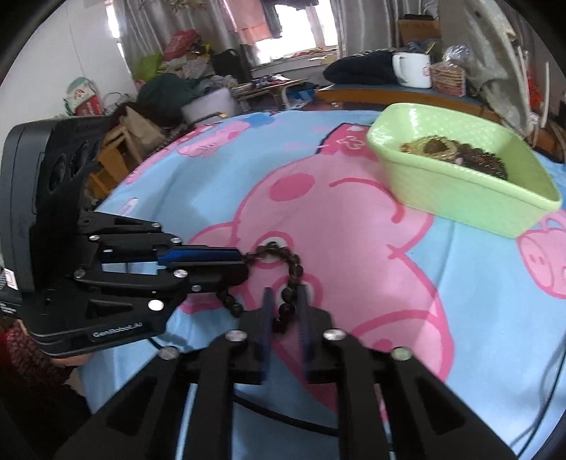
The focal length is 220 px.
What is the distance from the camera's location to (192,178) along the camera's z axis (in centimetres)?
30.1

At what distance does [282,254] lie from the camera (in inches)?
5.91

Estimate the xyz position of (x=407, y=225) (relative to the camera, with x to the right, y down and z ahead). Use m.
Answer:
(0.089, -0.011, 0.140)

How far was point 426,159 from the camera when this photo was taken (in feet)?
0.335

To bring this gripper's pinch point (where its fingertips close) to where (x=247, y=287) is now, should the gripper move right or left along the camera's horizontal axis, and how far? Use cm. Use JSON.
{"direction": "left", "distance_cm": 2.6}

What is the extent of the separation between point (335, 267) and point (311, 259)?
0.018 metres

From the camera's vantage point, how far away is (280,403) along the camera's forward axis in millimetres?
87

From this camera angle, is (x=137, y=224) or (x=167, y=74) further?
(x=167, y=74)

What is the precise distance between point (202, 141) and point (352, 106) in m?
0.348

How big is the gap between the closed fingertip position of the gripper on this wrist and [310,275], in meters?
0.022

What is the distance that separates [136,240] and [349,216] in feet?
0.516

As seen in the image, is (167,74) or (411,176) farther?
(167,74)

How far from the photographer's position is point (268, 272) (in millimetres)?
147

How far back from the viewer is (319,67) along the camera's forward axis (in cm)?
144.7

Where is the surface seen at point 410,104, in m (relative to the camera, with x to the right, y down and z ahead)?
(0.151, -0.164, 0.192)

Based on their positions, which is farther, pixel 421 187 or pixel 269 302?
pixel 421 187

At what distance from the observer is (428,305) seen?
9.9cm

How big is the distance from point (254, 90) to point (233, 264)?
183.6 cm

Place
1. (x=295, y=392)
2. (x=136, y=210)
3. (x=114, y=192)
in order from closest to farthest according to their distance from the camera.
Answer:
(x=295, y=392) < (x=136, y=210) < (x=114, y=192)

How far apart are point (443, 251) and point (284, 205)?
136 mm

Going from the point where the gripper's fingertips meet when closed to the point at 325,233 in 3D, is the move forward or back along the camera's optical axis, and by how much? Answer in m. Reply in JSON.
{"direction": "forward", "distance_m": 0.028}

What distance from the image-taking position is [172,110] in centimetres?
127.8

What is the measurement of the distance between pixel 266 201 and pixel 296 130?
19.8 centimetres

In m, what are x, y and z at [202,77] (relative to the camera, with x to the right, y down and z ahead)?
(-0.840, -1.656, 1.623)

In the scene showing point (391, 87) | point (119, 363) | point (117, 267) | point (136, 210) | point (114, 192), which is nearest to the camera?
point (119, 363)

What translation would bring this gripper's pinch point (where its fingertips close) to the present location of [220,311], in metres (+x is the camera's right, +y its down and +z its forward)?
(-0.044, 0.010, 0.005)

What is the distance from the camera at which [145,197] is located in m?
0.319
